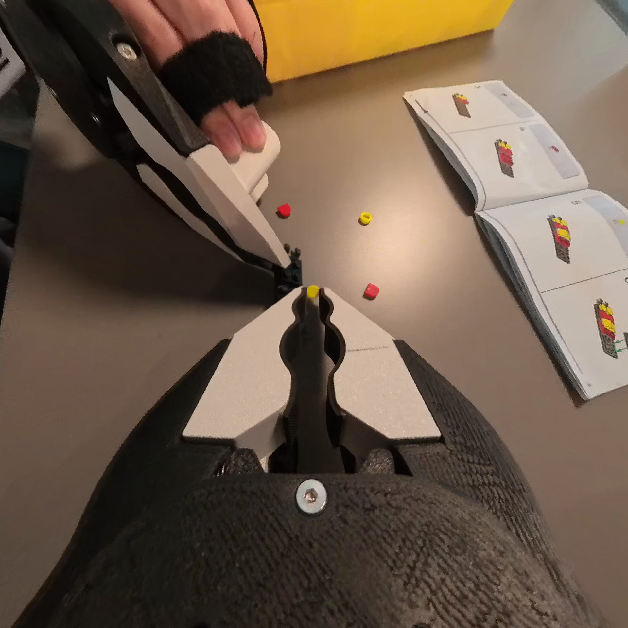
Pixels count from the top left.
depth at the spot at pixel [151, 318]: 5.9 inches.
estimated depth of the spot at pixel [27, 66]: 5.2 inches.
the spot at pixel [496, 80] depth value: 9.7 inches.
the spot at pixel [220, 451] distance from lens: 2.4 inches.
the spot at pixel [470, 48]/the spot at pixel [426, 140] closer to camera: The spot at pixel [426, 140].
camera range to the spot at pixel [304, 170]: 7.6 inches.
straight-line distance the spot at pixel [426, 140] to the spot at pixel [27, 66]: 9.8 inches.
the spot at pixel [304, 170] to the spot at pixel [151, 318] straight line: 5.7 inches.
